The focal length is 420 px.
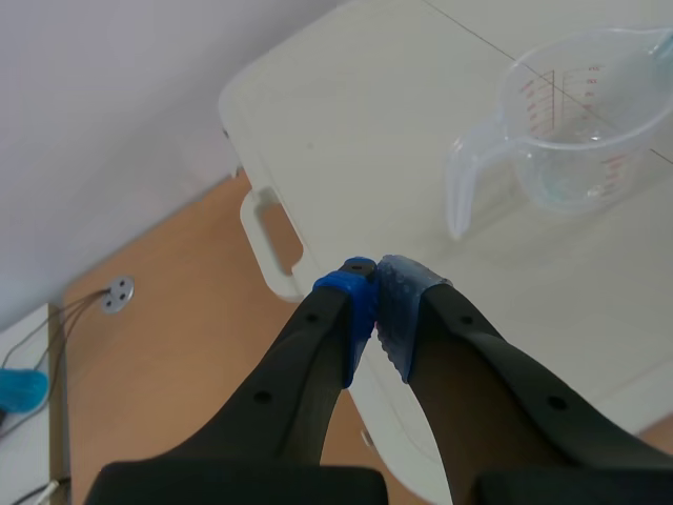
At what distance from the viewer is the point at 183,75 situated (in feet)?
2.084

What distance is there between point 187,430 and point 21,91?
20.34 inches

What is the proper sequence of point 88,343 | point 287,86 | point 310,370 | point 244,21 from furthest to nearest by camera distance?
point 88,343
point 244,21
point 287,86
point 310,370

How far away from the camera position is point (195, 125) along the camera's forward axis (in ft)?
2.298

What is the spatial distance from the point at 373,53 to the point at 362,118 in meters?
0.099

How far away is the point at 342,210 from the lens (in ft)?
1.196

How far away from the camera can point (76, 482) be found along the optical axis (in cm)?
58.8

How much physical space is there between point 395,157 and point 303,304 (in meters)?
0.309

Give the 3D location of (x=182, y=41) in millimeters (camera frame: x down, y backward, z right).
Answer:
(-322, -602, -232)

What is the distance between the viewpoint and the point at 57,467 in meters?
0.607

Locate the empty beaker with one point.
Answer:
[573, 130]

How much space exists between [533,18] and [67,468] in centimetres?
83.4

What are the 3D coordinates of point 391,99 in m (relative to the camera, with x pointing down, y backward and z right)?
(-0.161, -0.412, 0.051)

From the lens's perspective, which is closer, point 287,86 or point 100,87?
point 287,86

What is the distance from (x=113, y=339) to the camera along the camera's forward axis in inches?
27.45

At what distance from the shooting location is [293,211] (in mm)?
382

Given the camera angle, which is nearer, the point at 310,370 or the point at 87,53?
the point at 310,370

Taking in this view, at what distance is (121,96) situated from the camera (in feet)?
2.022
